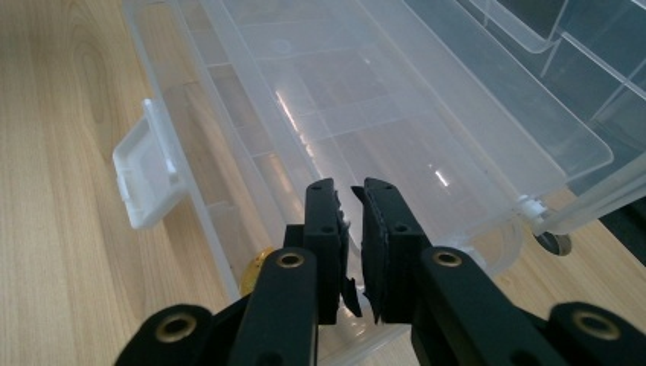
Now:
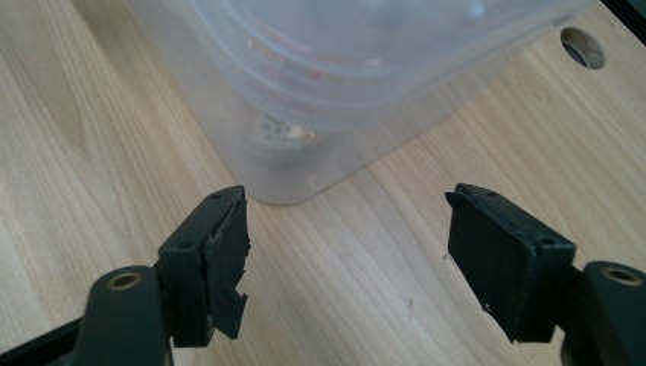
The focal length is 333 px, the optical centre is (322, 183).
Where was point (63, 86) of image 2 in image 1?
[138, 269]
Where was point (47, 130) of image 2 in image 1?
[122, 306]
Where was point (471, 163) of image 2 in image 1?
hidden
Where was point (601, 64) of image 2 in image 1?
[568, 251]
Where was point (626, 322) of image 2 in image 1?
on the gripper
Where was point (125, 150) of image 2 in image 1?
hidden
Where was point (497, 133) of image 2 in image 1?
hidden
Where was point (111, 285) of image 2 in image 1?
on the gripper
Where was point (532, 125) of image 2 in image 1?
hidden
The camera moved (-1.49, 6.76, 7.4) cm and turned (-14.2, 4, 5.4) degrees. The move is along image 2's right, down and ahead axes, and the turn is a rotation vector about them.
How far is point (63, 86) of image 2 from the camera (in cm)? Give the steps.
Match in image 1: (138, 269)
Lens distortion: small
Corrected for the turn = (138, 269) rotated by (14.2, -4, -5.4) degrees = (120, 204)
Shift in y = 204 − 86 = 118 px
Pixels from centre = 204 − 183 = 21 px
Depth = (focal length × move down − pixels from centre × move ahead) / shift = (333 × 6.76 − 21 × 7.4) / 118 = (2251.08 − 155.4) / 118 = 2095.68 / 118 = 17.8 cm
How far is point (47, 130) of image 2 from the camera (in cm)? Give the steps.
Match in image 1: (122, 306)
Lens distortion: small
Corrected for the turn = (122, 306) rotated by (14.2, -4, -5.4) degrees = (112, 240)
Shift in y = 240 − 130 = 110 px
Pixels from centre = 240 − 183 = 57 px
Depth = (focal length × move down − pixels from centre × move ahead) / shift = (333 × 6.76 − 57 × 7.4) / 110 = (2251.08 − 421.8) / 110 = 1829.28 / 110 = 16.6 cm
